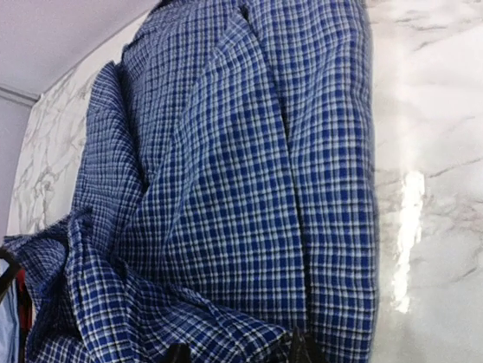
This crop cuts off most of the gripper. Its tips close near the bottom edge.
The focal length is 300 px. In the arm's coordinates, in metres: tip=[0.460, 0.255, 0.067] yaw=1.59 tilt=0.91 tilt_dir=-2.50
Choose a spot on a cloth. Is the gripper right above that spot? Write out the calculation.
Cloth: at (217, 233)
Going straight down, the gripper lands at: (232, 357)
Gap right in the picture ≈ -0.033 m
Gap up in the picture ≈ 0.050 m
Picture right, in the arm's axes = (cos(yaw), sin(yaw)) = (cos(1.59), sin(1.59)) = (-0.019, 1.000)
Picture up, in the arm's axes = (-sin(yaw), cos(yaw)) = (-1.000, -0.019)
Move = gap right * picture right + gap up * picture up = -0.033 * (-0.019, 1.000) + 0.050 * (-1.000, -0.019) = (-0.049, -0.034) m
Goal = tip + move = (0.460, 0.255) + (-0.049, -0.034) = (0.411, 0.221) m
Length of the move = sqrt((-0.049)^2 + (-0.034)^2) = 0.060 m
Lined up (within 0.02 m)? 0.060 >= 0.02, so no
